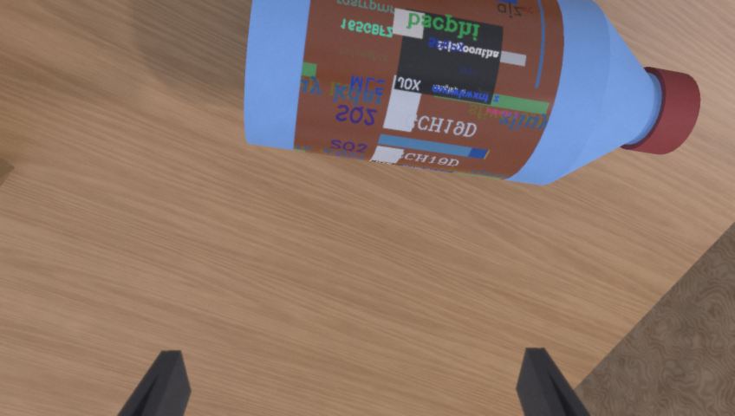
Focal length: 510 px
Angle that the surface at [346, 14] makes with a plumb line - 57 deg
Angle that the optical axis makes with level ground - 61 deg
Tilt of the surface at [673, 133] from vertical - 78 deg
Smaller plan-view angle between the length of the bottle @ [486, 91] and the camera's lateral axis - 10 deg
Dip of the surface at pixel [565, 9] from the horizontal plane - 63 deg
